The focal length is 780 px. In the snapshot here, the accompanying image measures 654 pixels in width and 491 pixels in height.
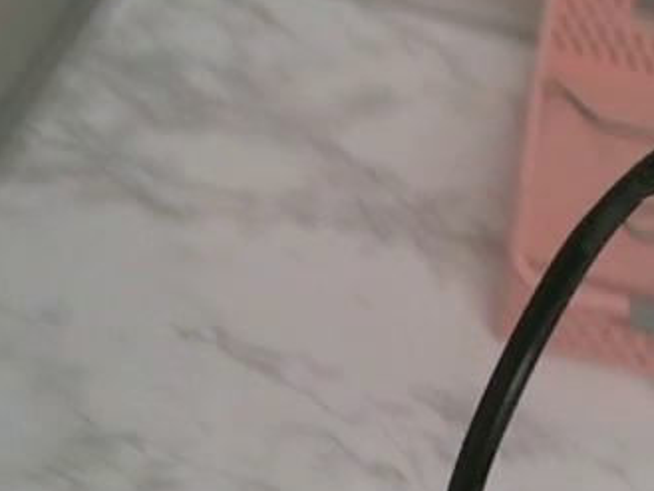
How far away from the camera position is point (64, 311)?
18.33 inches

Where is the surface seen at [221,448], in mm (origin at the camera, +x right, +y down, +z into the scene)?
(-56, 110, 421)

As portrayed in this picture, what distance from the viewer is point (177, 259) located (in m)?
0.491

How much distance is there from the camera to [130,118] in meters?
0.556

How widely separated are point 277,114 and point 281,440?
0.244m

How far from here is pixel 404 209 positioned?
52.5 cm

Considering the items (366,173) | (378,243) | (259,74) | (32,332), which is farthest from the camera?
(259,74)

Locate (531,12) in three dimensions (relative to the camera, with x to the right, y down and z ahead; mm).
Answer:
(169, -190, 639)

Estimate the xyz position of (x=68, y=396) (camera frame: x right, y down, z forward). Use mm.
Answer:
(-138, 83, 435)

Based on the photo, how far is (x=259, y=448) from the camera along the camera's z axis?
42.2 centimetres

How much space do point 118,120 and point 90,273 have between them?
4.85 inches

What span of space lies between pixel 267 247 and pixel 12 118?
0.636 feet

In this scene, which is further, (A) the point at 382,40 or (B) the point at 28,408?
(A) the point at 382,40

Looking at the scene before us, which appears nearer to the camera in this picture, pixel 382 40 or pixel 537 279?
pixel 537 279

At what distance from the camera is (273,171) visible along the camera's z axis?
1.759 ft

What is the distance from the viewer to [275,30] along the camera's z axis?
618 millimetres

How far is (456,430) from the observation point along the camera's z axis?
43.3cm

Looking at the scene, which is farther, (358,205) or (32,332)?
(358,205)

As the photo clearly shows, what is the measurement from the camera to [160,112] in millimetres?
560

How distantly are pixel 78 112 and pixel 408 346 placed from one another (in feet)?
0.904

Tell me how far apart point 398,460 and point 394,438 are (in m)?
0.013

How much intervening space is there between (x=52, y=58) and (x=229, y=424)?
0.309 metres

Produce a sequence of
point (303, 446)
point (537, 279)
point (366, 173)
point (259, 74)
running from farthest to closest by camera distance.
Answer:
1. point (259, 74)
2. point (366, 173)
3. point (303, 446)
4. point (537, 279)
